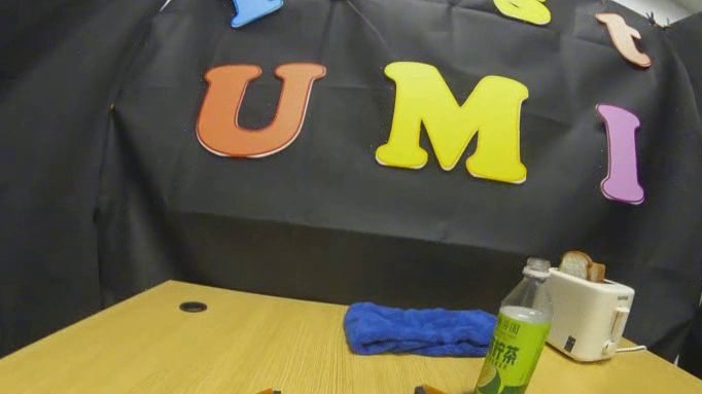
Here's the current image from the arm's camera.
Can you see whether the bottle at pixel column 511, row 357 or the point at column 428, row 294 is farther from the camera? I think the point at column 428, row 294.
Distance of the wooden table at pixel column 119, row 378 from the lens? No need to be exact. 0.24 meters.
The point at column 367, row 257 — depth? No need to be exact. Approximately 0.64 meters.
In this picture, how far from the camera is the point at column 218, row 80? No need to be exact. Looks like 0.73 meters.
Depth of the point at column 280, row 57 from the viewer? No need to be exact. It's roughly 0.73 meters from the lens.
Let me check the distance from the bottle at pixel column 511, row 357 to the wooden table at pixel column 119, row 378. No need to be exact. It comes to 0.41 meters.
